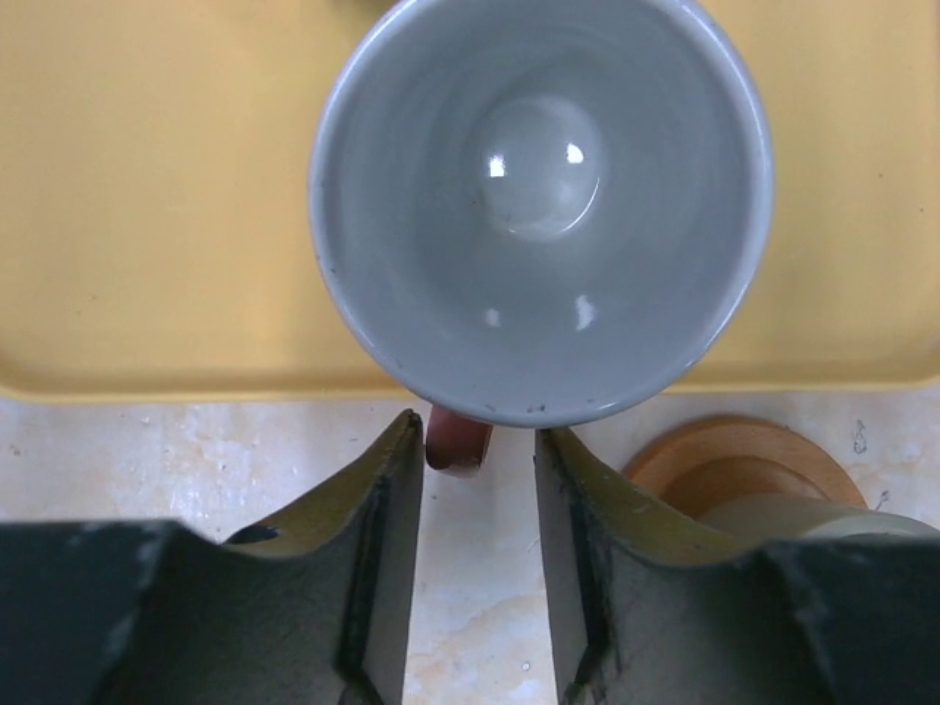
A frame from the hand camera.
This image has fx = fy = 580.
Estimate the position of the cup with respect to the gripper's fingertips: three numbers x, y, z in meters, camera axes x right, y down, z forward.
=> (0.016, -0.064, -0.007)
